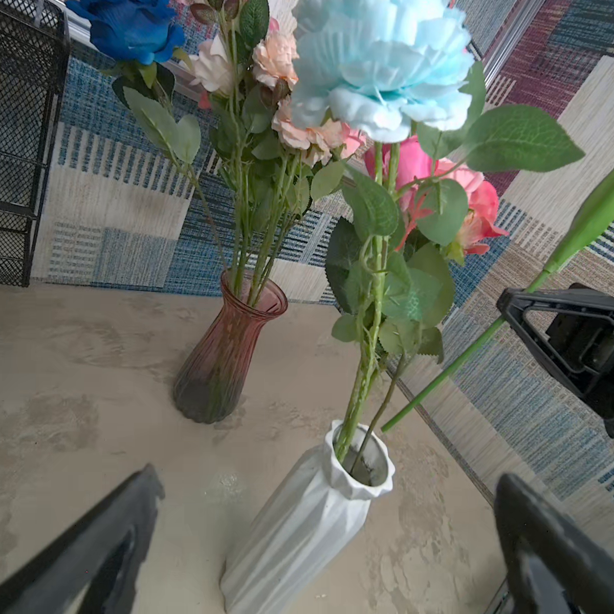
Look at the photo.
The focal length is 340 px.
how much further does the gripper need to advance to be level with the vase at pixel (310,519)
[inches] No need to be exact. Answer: 5
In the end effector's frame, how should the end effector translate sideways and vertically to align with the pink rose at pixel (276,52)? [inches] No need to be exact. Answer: left: 2 / up: 5
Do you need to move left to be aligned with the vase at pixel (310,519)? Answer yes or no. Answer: Yes.
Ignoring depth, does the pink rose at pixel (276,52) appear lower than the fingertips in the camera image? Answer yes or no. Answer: No.
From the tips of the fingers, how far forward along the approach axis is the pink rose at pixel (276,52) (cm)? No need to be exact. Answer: 33
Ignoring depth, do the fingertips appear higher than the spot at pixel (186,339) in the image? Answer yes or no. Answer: No.
